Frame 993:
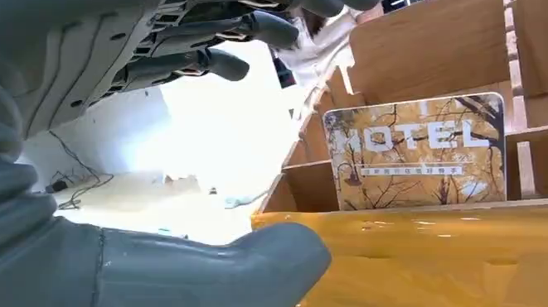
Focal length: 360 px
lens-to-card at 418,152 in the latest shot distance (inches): 4.3
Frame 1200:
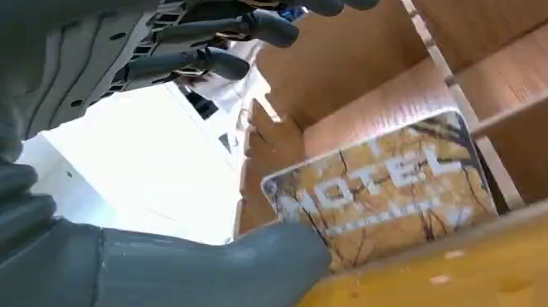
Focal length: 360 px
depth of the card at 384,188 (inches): 3.6
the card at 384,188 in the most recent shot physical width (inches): 1.8
